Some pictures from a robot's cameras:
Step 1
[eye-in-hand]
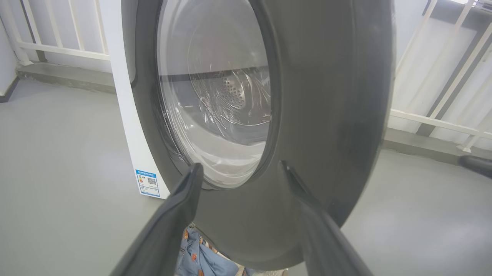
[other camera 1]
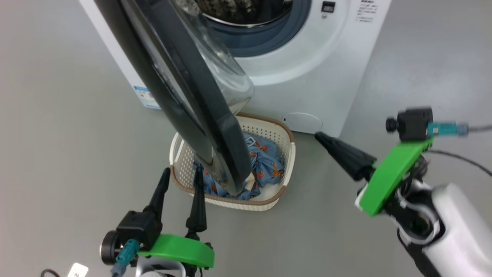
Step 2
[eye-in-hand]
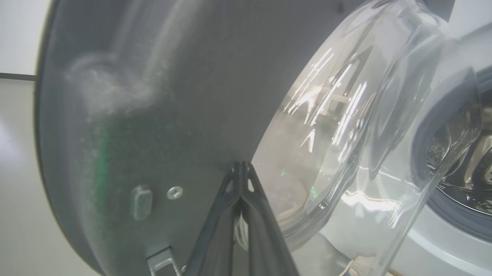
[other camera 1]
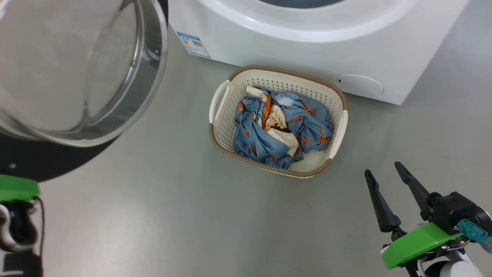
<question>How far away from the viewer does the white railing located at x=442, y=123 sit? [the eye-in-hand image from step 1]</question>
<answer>110.3 cm</answer>
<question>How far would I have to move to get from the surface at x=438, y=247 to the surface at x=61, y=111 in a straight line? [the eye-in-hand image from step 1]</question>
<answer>172.2 cm</answer>
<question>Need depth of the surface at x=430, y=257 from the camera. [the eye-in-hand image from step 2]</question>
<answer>36.4 cm</answer>
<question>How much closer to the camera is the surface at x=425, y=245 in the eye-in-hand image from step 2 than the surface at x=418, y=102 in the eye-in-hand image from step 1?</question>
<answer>72.8 cm</answer>
